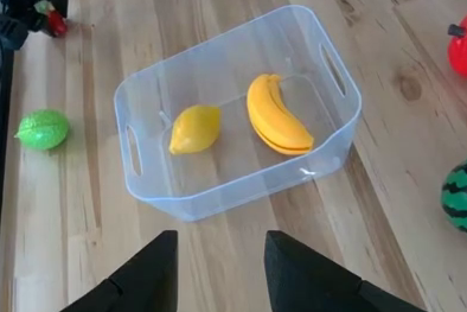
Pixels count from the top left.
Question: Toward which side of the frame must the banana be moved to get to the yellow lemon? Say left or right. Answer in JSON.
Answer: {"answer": "left"}

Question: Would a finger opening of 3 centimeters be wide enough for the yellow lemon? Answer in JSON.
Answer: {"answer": false}

